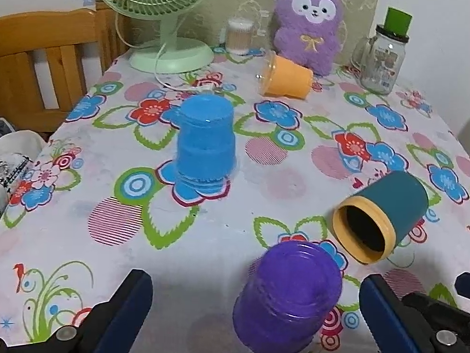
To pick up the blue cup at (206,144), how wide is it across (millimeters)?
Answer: 61
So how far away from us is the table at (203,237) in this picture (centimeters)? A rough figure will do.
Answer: 27
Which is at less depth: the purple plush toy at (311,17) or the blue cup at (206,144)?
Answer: blue cup
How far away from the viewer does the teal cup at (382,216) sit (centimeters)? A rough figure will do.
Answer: 24
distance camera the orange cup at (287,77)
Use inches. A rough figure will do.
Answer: 17
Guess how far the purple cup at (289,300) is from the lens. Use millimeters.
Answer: 154
